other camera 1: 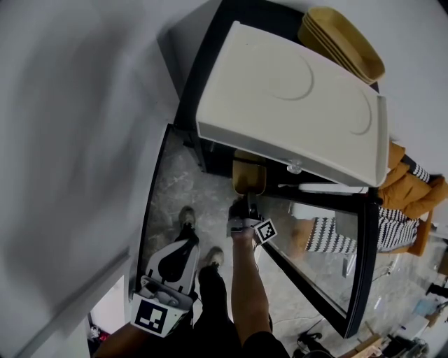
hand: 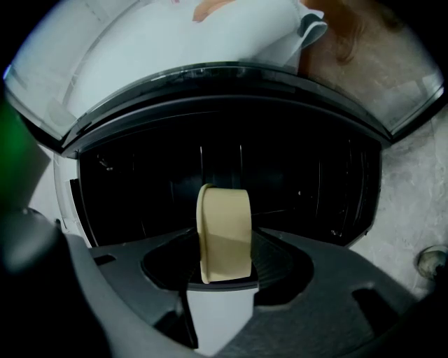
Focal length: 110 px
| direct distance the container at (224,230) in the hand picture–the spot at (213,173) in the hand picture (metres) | 0.33 |
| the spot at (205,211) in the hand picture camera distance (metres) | 0.09 |
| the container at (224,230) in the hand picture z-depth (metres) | 0.09 |
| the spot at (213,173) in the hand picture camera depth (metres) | 0.40 |
